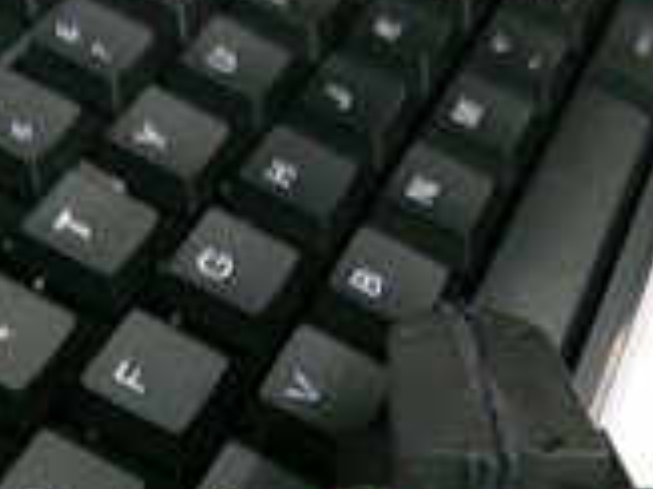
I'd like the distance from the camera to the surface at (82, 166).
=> The depth is 130 millimetres.
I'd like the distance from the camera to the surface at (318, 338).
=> The depth is 115 millimetres.
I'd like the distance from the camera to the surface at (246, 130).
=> The depth is 138 millimetres.
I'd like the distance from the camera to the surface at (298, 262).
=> The depth is 121 millimetres.
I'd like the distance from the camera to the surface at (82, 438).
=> The depth is 105 millimetres.
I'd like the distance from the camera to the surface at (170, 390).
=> The depth is 108 millimetres.
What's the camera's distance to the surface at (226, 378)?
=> Estimated at 111 millimetres.
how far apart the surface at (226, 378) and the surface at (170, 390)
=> About 7 millimetres apart.
